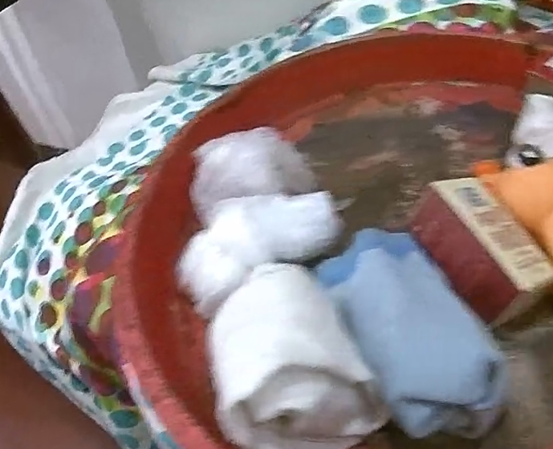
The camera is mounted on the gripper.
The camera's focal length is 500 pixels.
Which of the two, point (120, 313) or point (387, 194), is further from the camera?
point (387, 194)
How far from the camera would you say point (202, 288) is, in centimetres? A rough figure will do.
22 centimetres
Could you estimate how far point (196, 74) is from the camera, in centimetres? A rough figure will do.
70 centimetres
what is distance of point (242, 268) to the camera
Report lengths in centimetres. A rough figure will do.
21 centimetres
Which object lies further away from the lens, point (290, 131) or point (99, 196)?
point (99, 196)
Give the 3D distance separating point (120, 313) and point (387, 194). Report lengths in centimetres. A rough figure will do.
15 centimetres
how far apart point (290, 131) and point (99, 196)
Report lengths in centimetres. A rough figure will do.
26 centimetres
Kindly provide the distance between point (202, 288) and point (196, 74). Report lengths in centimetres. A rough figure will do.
55 centimetres
